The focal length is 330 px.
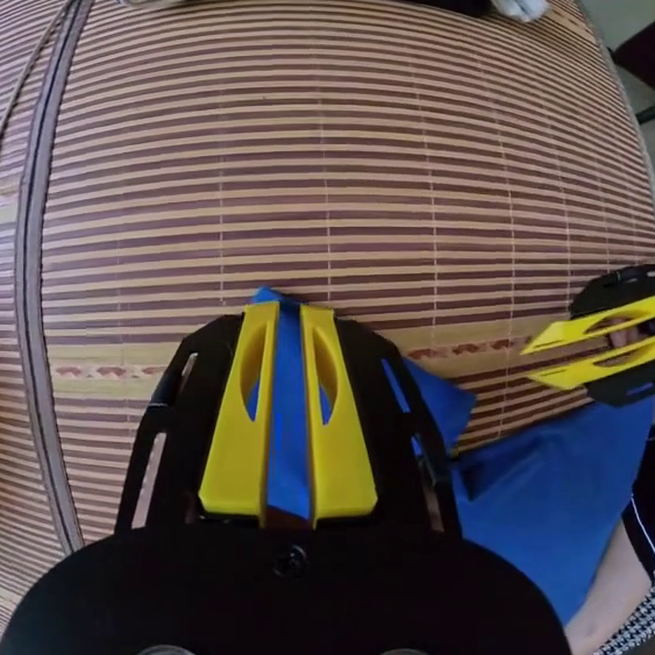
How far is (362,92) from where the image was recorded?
28.0cm

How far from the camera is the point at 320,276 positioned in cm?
29.5

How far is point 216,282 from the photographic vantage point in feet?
0.920

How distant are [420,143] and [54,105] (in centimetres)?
39.1

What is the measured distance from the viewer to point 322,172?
0.283 meters

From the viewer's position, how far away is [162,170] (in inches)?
10.29

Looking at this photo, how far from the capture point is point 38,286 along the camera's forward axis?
0.776 ft

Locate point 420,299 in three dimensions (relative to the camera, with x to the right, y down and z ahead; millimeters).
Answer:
(89, -26, 307)

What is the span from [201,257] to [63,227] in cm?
14.9

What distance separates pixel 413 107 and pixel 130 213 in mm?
302

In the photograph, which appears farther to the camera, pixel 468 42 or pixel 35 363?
pixel 468 42

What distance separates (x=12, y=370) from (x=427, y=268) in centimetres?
45.3

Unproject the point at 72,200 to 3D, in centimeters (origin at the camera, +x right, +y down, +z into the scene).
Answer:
(-24.4, -12.3, 24.0)

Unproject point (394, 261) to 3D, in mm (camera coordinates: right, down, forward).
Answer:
(64, -61, 302)

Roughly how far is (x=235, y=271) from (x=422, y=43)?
330mm

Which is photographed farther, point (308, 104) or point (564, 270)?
point (564, 270)

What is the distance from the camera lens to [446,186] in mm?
298

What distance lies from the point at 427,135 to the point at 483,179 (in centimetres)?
7.4

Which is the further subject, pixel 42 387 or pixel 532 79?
pixel 532 79

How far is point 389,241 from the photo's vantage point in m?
0.299

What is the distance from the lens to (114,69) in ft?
0.750
